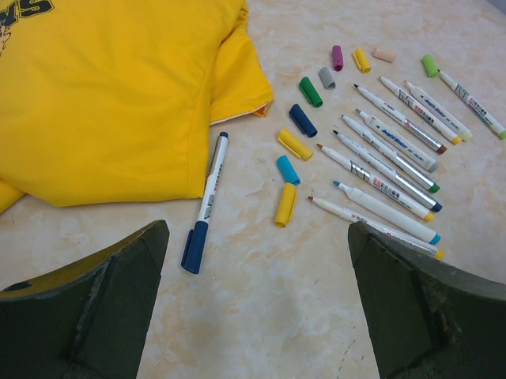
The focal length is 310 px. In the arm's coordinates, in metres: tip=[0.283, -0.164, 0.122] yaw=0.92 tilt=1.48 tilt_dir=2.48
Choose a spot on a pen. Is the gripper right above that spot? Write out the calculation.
Pen: at (194, 249)
Spot straight below the gripper: (236, 293)
Offset right in the image: about -0.035 m
Offset up in the image: about 0.030 m
Image right, in the arm's axes = (cos(yaw), sin(yaw)) = (cos(0.92), sin(0.92)) = (0.606, 0.796)
Image up, in the arm's axes = (-sin(yaw), cos(yaw)) = (-0.796, 0.606)
Move = offset right * image right + offset up * image up = -0.035 * (0.606, 0.796) + 0.030 * (-0.796, 0.606) = (-0.045, -0.010) m
Goal = tip + move = (0.283, -0.164) + (-0.045, -0.010) = (0.238, -0.174) m
Distance to move = sqrt((-0.045)^2 + (-0.010)^2) = 0.046 m
Lined up (within 0.02 m)? 0.046 >= 0.02, so no
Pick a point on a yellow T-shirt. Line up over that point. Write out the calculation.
Yellow T-shirt: at (116, 86)
Spot straight below the gripper: (236, 293)
Offset right in the image: about -0.115 m
Offset up in the image: about 0.149 m
Image right, in the arm's axes = (cos(yaw), sin(yaw)) = (cos(0.92), sin(0.92)) = (0.606, 0.796)
Image up, in the arm's axes = (-sin(yaw), cos(yaw)) = (-0.796, 0.606)
Move = offset right * image right + offset up * image up = -0.115 * (0.606, 0.796) + 0.149 * (-0.796, 0.606) = (-0.188, -0.001) m
Goal = tip + move = (0.283, -0.164) + (-0.188, -0.001) = (0.095, -0.165) m
Distance to move = sqrt((-0.188)^2 + (-0.001)^2) = 0.188 m
Lined up before moving (within 0.02 m)? 0.188 >= 0.02, so no
